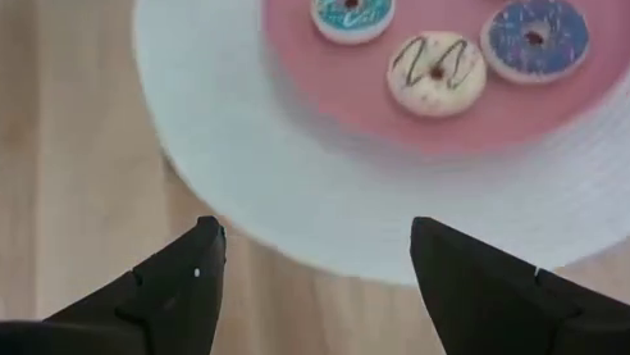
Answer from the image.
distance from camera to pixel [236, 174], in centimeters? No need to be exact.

Approximately 23 cm.

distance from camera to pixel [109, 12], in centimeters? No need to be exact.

Approximately 27 cm.

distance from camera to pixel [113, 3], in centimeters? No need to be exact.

Approximately 27 cm.

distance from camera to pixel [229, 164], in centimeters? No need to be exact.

Approximately 24 cm.

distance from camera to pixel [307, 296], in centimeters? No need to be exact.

Approximately 22 cm.

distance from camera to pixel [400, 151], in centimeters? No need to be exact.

Approximately 23 cm.

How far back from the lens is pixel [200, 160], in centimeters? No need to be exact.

Approximately 24 cm.

